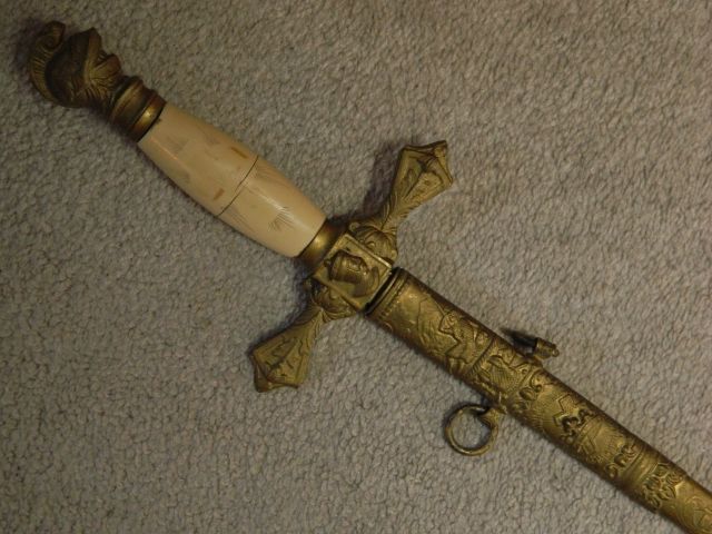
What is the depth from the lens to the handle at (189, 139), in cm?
71.5
